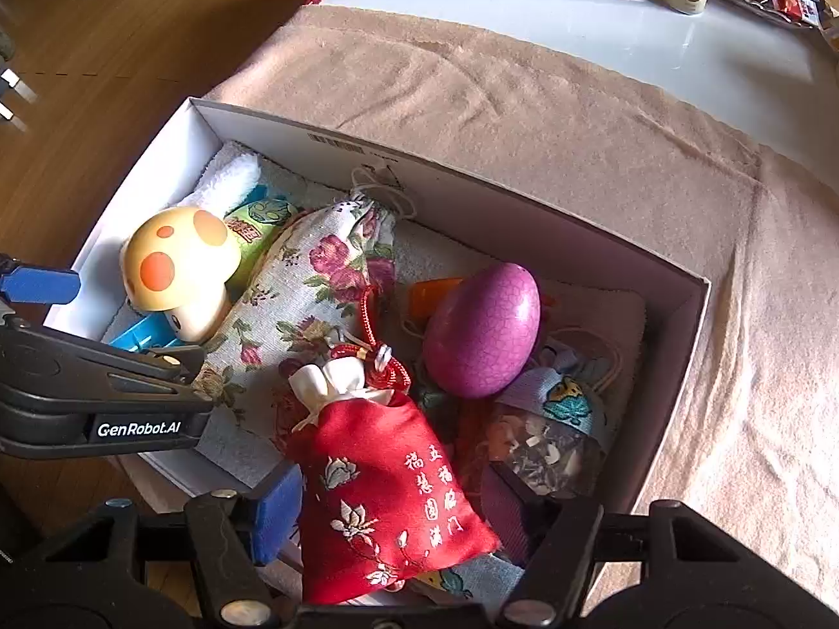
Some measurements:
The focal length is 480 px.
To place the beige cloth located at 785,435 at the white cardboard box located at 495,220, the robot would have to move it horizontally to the left in the image.
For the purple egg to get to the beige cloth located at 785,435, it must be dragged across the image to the right.
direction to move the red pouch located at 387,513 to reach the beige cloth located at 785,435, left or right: right
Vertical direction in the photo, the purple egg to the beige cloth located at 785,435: down.
